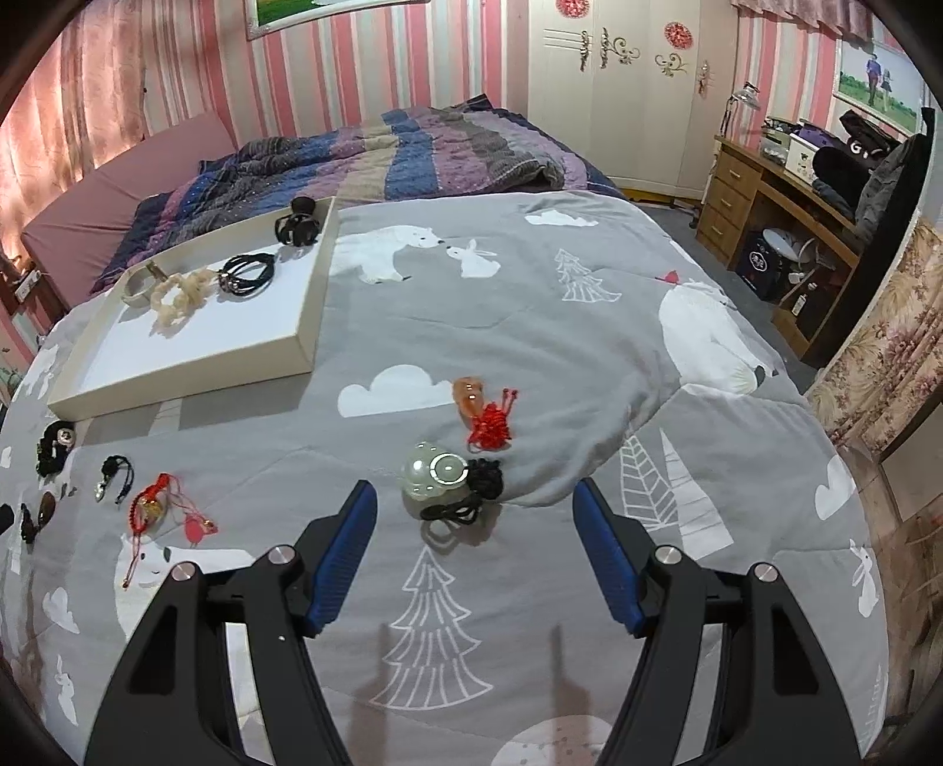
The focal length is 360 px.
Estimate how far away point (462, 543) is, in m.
0.161
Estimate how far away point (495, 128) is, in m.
1.502
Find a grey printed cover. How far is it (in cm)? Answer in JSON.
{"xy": [476, 644], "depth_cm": 13.0}
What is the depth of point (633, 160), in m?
2.015
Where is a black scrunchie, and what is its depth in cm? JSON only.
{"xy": [486, 479], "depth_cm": 17.0}
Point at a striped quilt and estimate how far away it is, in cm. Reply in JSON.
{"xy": [420, 152], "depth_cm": 121.1}
